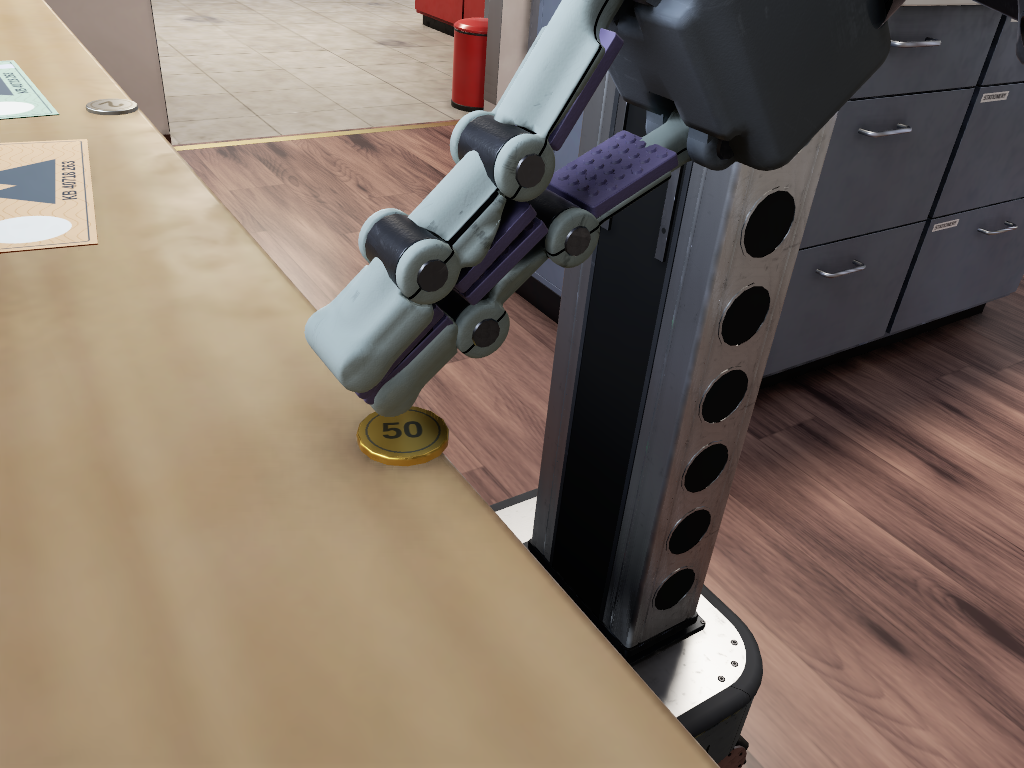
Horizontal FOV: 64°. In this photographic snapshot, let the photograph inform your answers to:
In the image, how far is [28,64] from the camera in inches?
20.05

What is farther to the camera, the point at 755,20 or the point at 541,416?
the point at 541,416

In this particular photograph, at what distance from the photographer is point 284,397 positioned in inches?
8.96

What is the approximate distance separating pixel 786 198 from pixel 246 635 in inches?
24.69

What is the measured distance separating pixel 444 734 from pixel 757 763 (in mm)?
1131

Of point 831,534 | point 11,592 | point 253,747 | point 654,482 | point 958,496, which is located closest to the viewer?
point 253,747

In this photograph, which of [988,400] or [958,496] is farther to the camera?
[988,400]

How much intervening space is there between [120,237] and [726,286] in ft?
1.677

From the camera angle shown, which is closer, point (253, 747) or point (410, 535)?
point (253, 747)

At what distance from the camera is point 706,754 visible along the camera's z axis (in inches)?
5.76

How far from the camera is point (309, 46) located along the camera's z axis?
479.2 centimetres

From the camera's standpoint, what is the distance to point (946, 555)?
4.937ft

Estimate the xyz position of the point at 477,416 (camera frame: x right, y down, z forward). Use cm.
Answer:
(-7.4, 7.0, 176.2)

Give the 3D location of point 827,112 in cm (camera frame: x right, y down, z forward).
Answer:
(8.0, -6.9, 20.9)

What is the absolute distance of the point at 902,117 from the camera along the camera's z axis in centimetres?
160.7

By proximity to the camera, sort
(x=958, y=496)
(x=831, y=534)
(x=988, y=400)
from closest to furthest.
(x=831, y=534)
(x=958, y=496)
(x=988, y=400)

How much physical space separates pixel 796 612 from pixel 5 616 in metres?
1.368

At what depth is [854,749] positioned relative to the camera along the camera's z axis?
1150mm

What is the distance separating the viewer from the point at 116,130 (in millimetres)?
414

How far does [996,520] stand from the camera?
1601mm

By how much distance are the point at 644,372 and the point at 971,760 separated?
83.0cm

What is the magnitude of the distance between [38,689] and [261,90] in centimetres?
415.1

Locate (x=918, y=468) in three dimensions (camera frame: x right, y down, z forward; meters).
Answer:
(0.855, 0.178, 1.727)
